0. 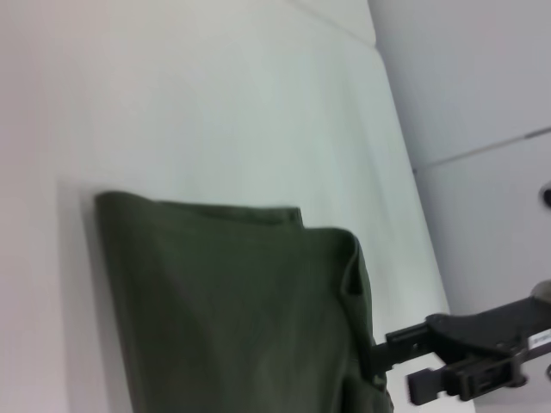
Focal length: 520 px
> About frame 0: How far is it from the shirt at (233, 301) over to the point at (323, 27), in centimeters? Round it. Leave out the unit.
43
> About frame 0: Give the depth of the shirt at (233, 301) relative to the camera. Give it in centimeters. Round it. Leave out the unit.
34
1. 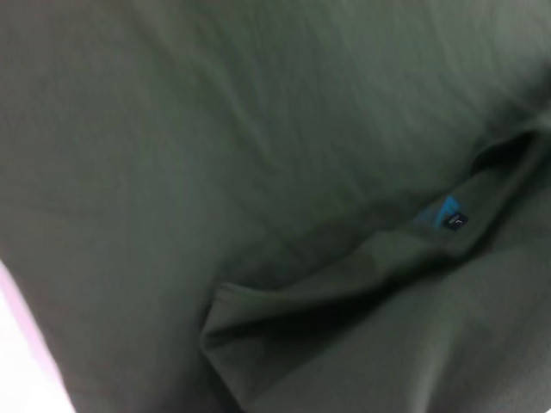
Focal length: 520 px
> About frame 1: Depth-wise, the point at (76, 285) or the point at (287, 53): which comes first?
point at (76, 285)
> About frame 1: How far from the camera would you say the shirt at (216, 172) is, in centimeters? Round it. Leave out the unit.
34
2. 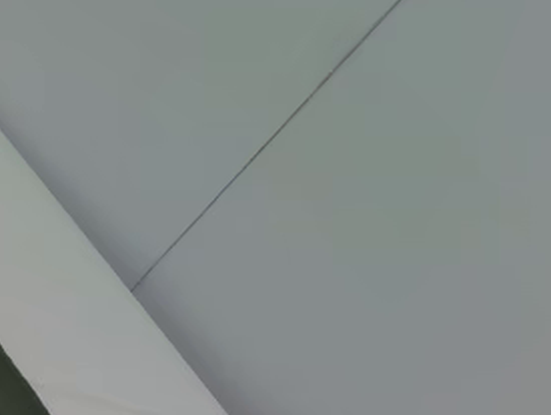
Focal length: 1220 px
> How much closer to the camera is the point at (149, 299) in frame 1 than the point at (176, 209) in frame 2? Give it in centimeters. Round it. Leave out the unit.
76
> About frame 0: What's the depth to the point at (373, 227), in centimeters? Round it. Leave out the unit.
63
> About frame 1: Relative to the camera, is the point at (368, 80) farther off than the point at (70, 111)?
yes
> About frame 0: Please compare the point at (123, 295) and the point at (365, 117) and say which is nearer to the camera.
point at (123, 295)
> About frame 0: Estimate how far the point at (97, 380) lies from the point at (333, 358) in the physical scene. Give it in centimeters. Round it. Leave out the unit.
21
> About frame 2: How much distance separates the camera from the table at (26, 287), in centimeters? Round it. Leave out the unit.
83
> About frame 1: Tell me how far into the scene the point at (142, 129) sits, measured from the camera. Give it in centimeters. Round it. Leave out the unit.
32
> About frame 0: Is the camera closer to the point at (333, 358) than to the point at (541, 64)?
yes
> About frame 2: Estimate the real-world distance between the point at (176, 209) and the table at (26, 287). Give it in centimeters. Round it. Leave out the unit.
26
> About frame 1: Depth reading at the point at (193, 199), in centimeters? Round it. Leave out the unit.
33
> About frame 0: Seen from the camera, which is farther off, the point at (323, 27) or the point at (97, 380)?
point at (323, 27)
